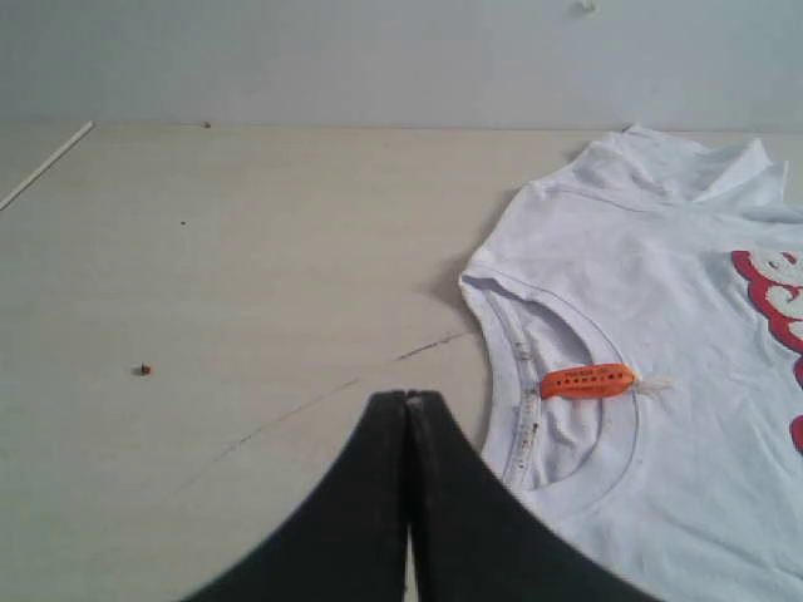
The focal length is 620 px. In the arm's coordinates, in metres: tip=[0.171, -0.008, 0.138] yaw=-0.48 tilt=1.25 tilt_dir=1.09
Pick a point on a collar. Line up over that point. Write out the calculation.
Collar: at (580, 497)
Spot straight below the gripper: below the picture
Offset right in the picture ~ 0.090 m
Offset up in the picture ~ 0.092 m
Picture right, in the arm's axes = (cos(yaw), sin(yaw)) = (cos(-0.48), sin(-0.48)) = (0.887, -0.462)
Picture up, in the arm's axes = (-sin(yaw), cos(yaw)) = (0.462, 0.887)
Move = offset right * picture right + offset up * picture up = 0.090 * (0.887, -0.462) + 0.092 * (0.462, 0.887) = (0.122, 0.040) m
Goal = tip + move = (0.171, -0.008) + (0.122, 0.040) = (0.293, 0.032) m
Length of the move = sqrt(0.122**2 + 0.040**2) = 0.128 m
Lined up before the move (within 0.02 m)? 0.128 >= 0.02, so no
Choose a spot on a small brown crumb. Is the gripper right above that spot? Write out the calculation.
Small brown crumb: at (144, 369)
Spot straight below the gripper: below the picture
Offset right in the picture ~ -0.149 m
Offset up in the picture ~ 0.178 m
Picture right, in the arm's axes = (cos(yaw), sin(yaw)) = (cos(-0.48), sin(-0.48)) = (0.887, -0.462)
Picture up, in the arm's axes = (-sin(yaw), cos(yaw)) = (0.462, 0.887)
Move = offset right * picture right + offset up * picture up = -0.149 * (0.887, -0.462) + 0.178 * (0.462, 0.887) = (-0.050, 0.227) m
Goal = tip + move = (0.171, -0.008) + (-0.050, 0.227) = (0.121, 0.219) m
Length of the move = sqrt((-0.050)**2 + 0.227**2) = 0.232 m
Lined up (within 0.02 m)? 0.232 >= 0.02, so no
